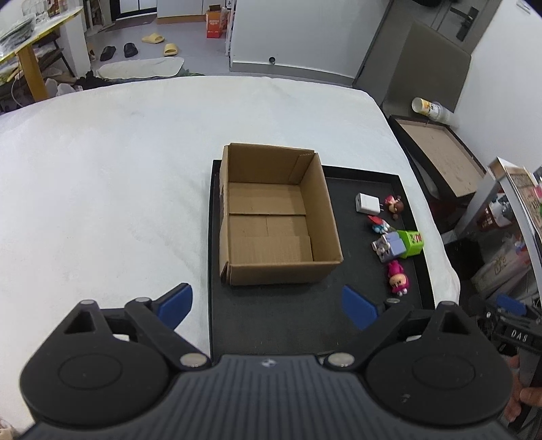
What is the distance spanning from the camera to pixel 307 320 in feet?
1.223

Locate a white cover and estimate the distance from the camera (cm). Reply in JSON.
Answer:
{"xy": [102, 176], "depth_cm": 42.9}

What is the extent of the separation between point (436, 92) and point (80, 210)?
1.213 m

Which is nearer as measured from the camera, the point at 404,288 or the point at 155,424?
the point at 155,424

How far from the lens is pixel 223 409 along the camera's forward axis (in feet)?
0.139

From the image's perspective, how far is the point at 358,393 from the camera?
46mm

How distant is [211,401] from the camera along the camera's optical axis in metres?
0.044

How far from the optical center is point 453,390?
39 millimetres

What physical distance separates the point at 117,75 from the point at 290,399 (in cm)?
189.5

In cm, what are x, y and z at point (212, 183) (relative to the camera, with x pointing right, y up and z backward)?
(-10.2, 8.1, -45.2)

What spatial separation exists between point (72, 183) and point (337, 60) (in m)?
1.728

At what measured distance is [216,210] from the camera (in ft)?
1.422

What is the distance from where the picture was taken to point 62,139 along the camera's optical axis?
1.500 ft

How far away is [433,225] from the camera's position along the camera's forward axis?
50.5cm

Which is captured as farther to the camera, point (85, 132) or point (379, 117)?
point (379, 117)

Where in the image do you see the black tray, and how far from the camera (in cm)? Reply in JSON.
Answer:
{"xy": [271, 325], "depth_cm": 36.1}

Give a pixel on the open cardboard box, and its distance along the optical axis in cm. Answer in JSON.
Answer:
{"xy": [276, 217], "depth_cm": 43.4}

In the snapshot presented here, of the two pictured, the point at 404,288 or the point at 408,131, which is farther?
the point at 408,131

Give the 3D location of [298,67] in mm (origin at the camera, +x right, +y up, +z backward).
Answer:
(212, 1099, -1480)

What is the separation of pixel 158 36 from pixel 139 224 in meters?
2.086
